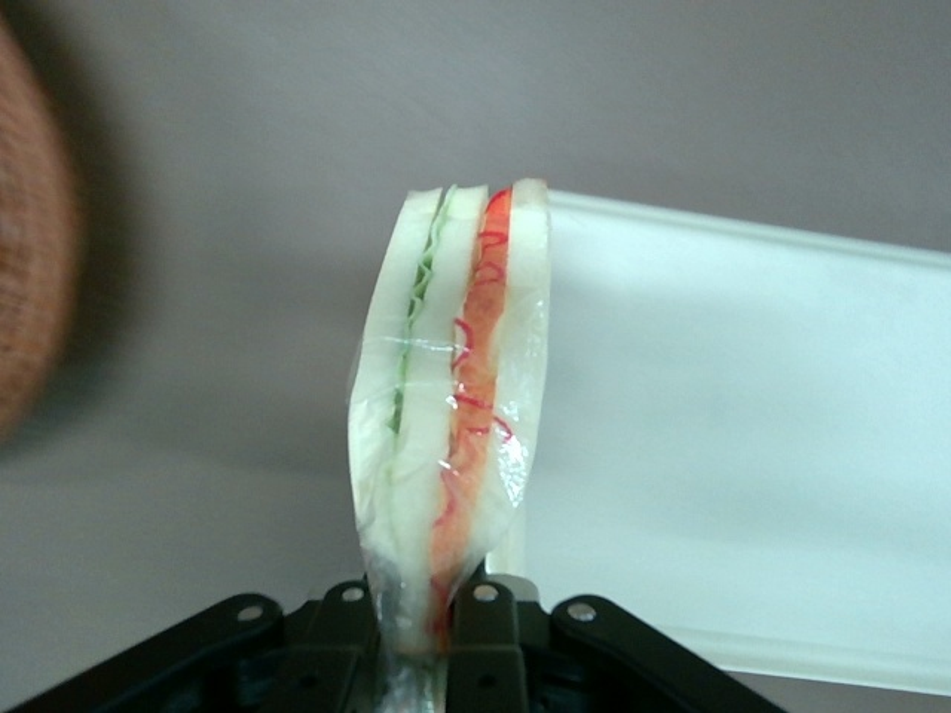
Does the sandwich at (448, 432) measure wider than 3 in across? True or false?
False.
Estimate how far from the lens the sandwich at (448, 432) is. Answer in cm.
13.7 cm, roughly.
